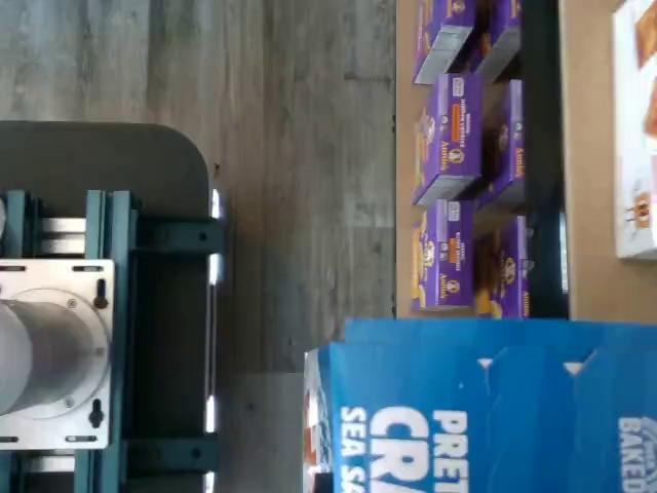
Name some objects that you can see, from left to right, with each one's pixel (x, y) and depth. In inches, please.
- purple cracker box: [442, 279]; 30.6 in
- purple cracker box: [445, 27]; 32.8 in
- purple cracker box: [449, 125]; 31.6 in
- purple cracker box: [497, 47]; 35.0 in
- purple cracker box: [501, 258]; 33.0 in
- purple cracker box: [503, 150]; 32.9 in
- brown cardboard box: [603, 287]; 12.9 in

